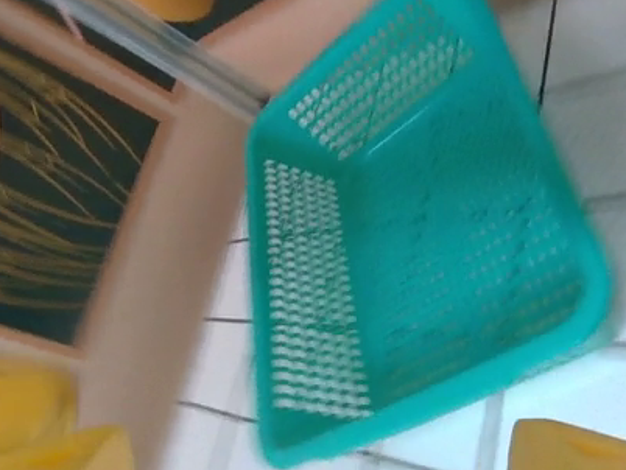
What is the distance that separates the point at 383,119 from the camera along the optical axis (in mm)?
607

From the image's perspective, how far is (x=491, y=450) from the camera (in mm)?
411

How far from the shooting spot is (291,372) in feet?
1.525

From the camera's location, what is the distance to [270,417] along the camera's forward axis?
0.429m

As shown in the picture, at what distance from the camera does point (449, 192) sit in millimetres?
524

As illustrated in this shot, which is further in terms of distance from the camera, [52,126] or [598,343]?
[52,126]

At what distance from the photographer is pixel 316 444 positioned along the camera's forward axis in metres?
0.385

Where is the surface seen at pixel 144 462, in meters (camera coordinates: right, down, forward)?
(-0.198, 0.267, 0.718)

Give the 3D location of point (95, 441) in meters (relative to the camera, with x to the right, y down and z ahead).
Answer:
(-0.030, 0.028, 0.083)

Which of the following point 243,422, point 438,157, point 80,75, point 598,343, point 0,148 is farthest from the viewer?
point 80,75

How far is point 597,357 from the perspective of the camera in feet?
1.254

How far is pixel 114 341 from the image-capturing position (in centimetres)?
74.8

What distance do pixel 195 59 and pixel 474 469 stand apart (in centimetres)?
62.6

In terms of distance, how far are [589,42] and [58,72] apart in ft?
1.904

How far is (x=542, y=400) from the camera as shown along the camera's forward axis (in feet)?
1.304

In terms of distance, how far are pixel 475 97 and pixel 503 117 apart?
0.143 feet

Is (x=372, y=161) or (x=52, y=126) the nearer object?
(x=372, y=161)

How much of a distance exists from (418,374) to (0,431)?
1.217 ft

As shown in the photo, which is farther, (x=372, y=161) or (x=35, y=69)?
(x=35, y=69)

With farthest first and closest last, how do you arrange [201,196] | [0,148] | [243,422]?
1. [201,196]
2. [0,148]
3. [243,422]

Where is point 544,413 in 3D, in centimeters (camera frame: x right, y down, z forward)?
(14.8, 11.4, 39.5)

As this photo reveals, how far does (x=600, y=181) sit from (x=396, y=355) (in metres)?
0.202

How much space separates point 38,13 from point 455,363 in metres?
0.617
